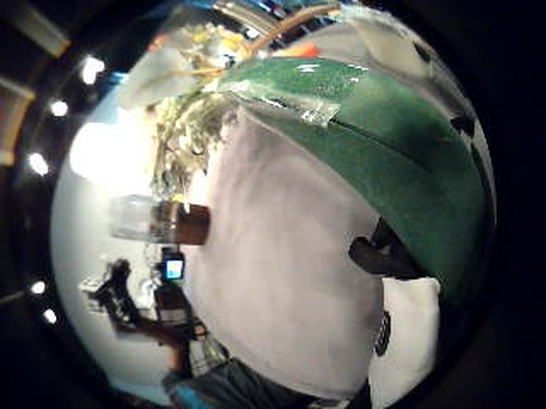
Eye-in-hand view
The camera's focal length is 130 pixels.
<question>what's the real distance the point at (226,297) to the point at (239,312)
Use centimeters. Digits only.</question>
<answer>5.5</answer>
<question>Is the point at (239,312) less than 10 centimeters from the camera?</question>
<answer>No</answer>
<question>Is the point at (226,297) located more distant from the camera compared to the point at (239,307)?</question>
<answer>Yes</answer>
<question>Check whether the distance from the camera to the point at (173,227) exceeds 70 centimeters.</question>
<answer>No</answer>
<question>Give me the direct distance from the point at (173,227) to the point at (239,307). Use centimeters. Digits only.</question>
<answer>23.9</answer>
